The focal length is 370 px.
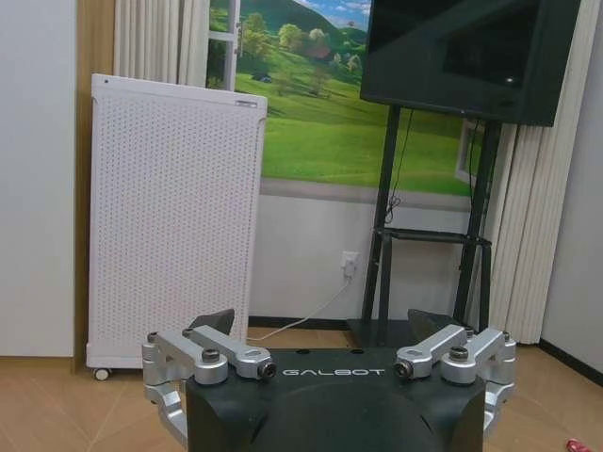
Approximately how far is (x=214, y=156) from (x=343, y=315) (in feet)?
3.811

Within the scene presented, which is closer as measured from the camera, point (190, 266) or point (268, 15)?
point (190, 266)

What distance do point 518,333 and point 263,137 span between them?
1.736m

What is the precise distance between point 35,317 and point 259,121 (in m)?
1.060

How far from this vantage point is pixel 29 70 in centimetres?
117.3

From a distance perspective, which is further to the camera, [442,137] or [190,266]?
[442,137]

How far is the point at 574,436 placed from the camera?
4.375 feet

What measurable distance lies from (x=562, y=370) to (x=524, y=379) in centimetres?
29.7

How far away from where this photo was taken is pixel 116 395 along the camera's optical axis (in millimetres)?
1286

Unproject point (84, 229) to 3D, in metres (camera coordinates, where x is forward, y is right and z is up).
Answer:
(1.330, -0.789, 0.008)

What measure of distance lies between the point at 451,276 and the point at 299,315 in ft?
2.883

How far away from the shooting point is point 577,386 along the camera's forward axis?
1.682 m

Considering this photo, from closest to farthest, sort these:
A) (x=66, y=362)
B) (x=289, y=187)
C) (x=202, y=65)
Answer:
(x=66, y=362)
(x=202, y=65)
(x=289, y=187)

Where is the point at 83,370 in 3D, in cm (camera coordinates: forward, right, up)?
(140.5, -83.8, -53.1)

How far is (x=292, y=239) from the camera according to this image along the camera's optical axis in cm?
190.4

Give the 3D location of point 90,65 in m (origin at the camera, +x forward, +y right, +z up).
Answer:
(1.297, -0.748, 0.588)

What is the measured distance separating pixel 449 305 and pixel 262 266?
1087mm

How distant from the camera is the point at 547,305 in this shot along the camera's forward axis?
6.614 feet

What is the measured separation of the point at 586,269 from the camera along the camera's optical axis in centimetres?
181.3

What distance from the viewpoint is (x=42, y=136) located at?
3.974ft

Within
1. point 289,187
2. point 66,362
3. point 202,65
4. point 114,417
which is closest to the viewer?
point 114,417

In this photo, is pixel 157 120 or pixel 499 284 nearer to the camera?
pixel 157 120

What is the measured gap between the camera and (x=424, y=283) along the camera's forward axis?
205.0 cm
